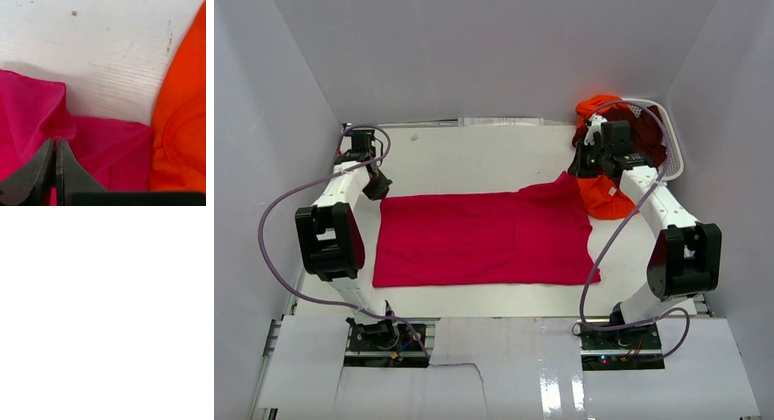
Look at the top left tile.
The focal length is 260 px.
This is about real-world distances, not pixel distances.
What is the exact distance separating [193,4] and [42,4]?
0.167 metres

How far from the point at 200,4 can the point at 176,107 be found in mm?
110

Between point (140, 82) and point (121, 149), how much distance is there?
7.6cm

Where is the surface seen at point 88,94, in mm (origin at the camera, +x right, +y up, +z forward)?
(-18, 10, 300)

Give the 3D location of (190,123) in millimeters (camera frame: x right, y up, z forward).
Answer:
(87, -21, 273)

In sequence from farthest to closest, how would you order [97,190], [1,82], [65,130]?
1. [1,82]
2. [65,130]
3. [97,190]

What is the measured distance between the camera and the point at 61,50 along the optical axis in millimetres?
304

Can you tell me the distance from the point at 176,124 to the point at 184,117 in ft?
0.034

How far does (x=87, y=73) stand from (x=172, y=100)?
0.097m

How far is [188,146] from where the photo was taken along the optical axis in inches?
10.70

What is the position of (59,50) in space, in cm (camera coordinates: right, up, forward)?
(-5.2, 6.2, 30.4)

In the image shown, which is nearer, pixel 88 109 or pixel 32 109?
pixel 32 109

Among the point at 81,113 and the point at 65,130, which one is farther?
the point at 81,113

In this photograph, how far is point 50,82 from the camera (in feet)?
0.964

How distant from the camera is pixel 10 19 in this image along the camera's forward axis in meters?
0.313

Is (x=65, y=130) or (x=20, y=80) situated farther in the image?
(x=20, y=80)

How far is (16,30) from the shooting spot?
31.1 centimetres

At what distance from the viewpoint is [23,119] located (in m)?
0.241

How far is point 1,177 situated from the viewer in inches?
12.14

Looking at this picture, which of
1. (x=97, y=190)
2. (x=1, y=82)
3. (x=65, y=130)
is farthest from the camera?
(x=1, y=82)

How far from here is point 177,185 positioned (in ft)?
0.832

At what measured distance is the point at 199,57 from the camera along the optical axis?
0.268m

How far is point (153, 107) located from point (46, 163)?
204 millimetres
